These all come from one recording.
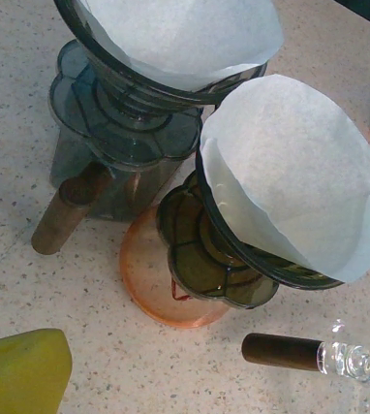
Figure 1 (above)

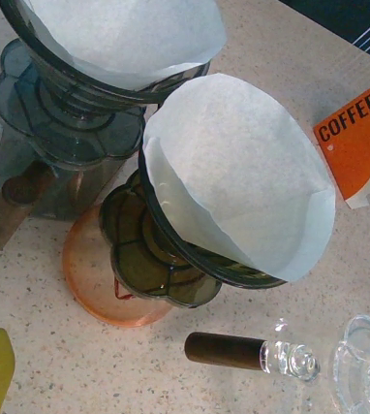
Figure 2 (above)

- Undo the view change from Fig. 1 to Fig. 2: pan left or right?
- Left
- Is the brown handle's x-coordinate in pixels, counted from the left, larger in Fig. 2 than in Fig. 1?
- No
